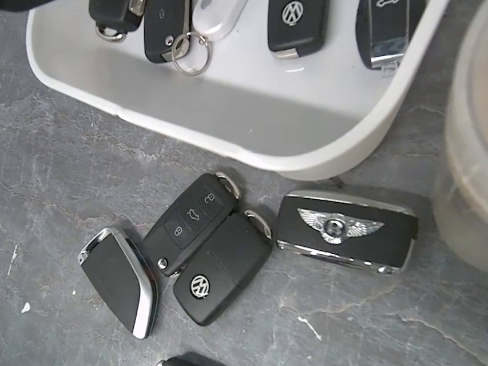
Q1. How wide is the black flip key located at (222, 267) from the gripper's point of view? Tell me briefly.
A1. Looks like 3.4 centimetres.

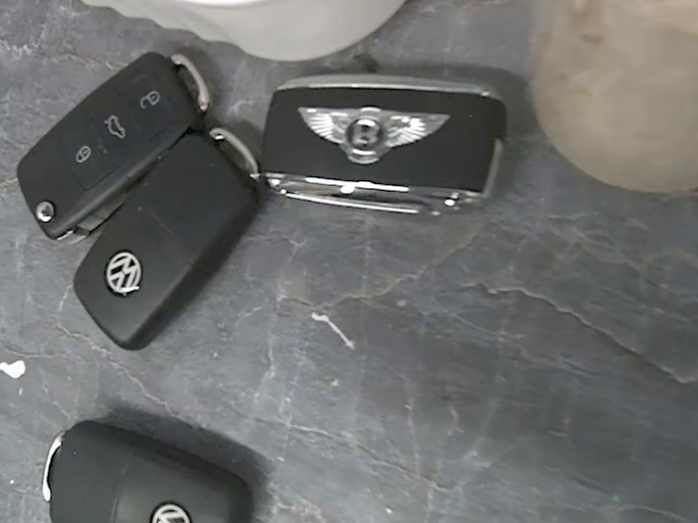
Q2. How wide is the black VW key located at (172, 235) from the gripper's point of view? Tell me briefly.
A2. Looks like 3.4 centimetres.

